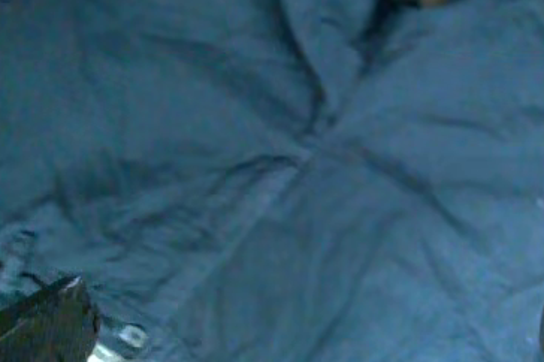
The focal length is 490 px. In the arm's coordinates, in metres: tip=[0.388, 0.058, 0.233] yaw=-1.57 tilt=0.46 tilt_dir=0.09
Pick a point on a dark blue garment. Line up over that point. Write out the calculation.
Dark blue garment: pixel (323, 165)
Spot straight below the gripper: (334, 189)
Error right in the image ~ -0.008 m
Error up in the image ~ 0.017 m
Image right, in the arm's axes = (cos(yaw), sin(yaw)) = (cos(-1.57), sin(-1.57)) = (0.001, -1.000)
Image up, in the arm's axes = (-sin(yaw), cos(yaw)) = (1.000, 0.001)
Move = error right * image right + error up * image up = -0.008 * (0.001, -1.000) + 0.017 * (1.000, 0.001) = (0.017, 0.008) m
Goal = tip + move = (0.388, 0.058) + (0.017, 0.008) = (0.405, 0.066) m
Distance to move = sqrt(0.017**2 + 0.008**2) = 0.019 m
Lined up to begin with (within 0.02 m)? 0.019 < 0.02, so yes
